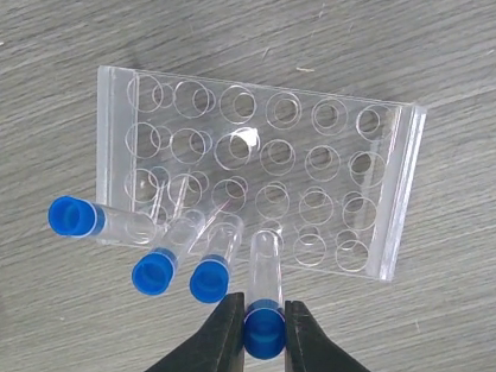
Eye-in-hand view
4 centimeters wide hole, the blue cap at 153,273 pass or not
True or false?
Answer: true
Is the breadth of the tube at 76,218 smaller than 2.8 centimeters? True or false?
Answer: true
